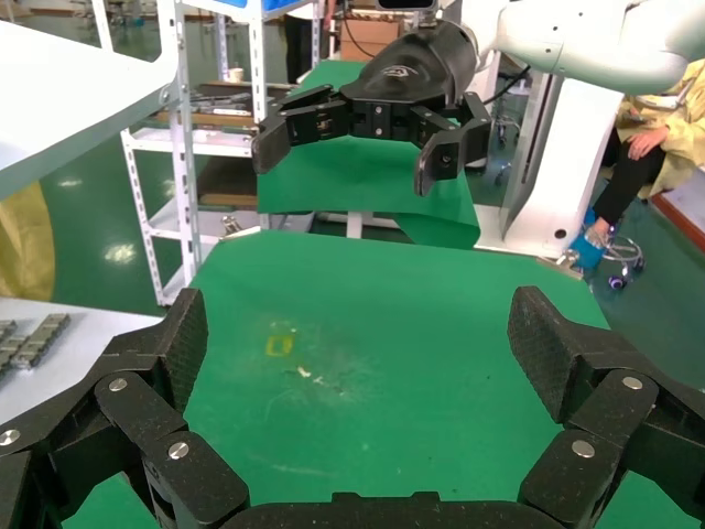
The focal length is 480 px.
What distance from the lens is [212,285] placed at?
2.097 ft

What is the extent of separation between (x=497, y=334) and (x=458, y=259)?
168mm

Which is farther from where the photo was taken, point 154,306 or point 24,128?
point 154,306

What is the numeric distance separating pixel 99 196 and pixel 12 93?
6.744ft

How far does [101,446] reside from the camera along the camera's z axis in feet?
0.32

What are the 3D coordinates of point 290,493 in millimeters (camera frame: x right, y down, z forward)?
(-55, 201, 415)

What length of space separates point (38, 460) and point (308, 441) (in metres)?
0.40

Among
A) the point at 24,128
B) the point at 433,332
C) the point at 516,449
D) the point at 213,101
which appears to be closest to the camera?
the point at 24,128

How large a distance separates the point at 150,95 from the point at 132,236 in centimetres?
167.5

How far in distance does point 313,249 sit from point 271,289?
118 mm

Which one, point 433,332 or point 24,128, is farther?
point 433,332

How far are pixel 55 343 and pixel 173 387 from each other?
0.67 m

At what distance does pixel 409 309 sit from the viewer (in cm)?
64.0

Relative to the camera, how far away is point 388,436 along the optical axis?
0.47m

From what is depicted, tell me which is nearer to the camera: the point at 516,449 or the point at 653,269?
the point at 516,449

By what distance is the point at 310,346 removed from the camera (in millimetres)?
564

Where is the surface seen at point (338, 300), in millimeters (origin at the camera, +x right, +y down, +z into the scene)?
(-19, 48, 641)

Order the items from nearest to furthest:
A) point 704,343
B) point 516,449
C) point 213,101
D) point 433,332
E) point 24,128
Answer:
point 24,128
point 516,449
point 433,332
point 213,101
point 704,343

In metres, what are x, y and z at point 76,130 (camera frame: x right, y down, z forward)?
(-0.227, -0.110, 0.380)

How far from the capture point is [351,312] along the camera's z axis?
2.046 feet

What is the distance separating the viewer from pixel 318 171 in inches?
48.90

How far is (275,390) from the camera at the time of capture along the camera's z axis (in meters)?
0.51

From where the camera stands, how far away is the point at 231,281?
2.139 feet
